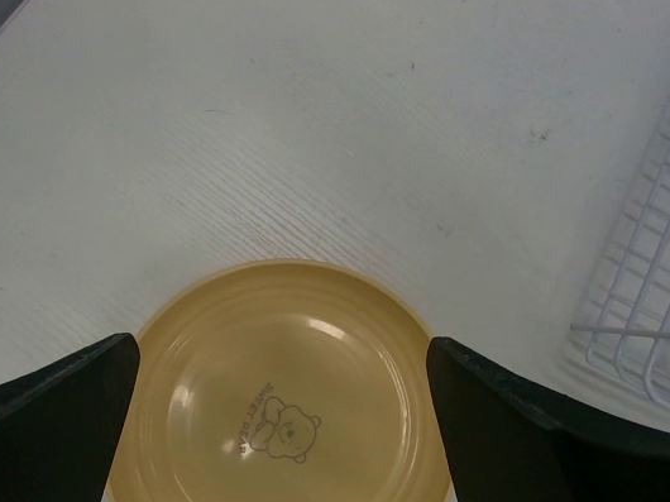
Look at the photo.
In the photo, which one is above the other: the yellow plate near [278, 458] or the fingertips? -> the fingertips
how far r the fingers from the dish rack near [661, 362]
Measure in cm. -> 29.6
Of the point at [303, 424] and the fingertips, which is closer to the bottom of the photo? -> the point at [303, 424]
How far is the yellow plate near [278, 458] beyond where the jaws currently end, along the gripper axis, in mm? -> 25
